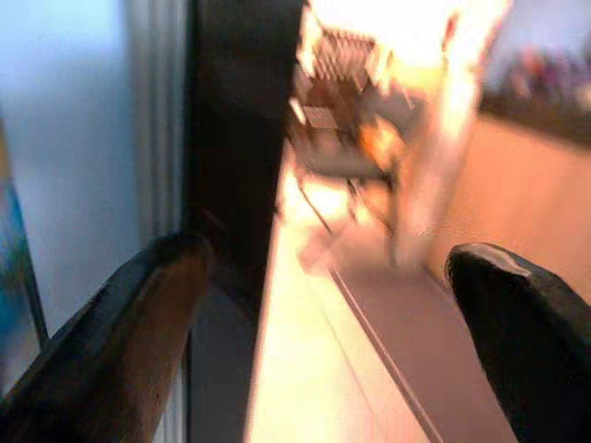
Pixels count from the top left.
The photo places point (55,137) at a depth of 9 cm.
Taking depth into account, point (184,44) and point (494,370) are 9 cm apart.
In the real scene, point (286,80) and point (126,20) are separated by 3 cm, point to point.
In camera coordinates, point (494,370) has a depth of 8 cm.
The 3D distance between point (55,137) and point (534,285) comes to 11 cm.
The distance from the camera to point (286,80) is 8 cm.
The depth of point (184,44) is 8 cm.
